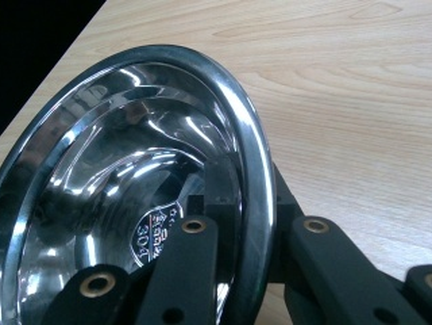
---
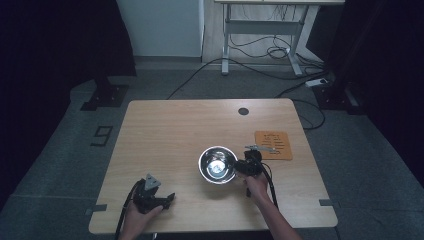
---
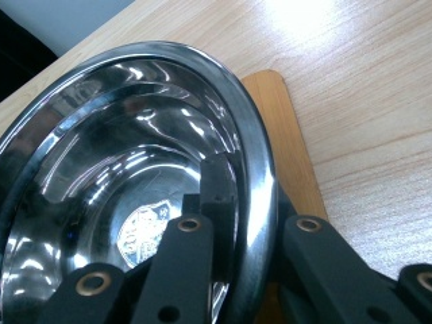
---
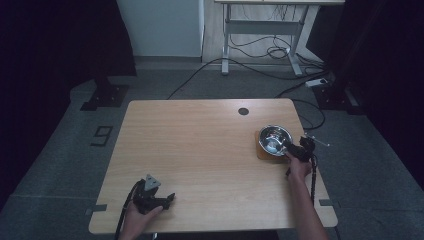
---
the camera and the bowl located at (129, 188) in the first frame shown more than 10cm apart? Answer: yes
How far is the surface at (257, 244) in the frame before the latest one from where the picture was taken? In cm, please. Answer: It's about 7.2cm away.
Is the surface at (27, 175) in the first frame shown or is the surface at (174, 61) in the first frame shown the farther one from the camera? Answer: It would be the surface at (27, 175) in the first frame shown.
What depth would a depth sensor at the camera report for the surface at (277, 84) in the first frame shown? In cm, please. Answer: The camera is 20.8cm from the surface at (277, 84) in the first frame shown.
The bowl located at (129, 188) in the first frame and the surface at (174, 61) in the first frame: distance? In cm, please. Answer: Close to 8.9cm.
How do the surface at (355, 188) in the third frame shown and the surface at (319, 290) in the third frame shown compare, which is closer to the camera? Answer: The surface at (319, 290) in the third frame shown, by the look of it.
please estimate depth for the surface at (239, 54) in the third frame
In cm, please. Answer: Close to 17.7cm.
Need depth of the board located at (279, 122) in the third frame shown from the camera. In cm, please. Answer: Looks like 13.5cm.
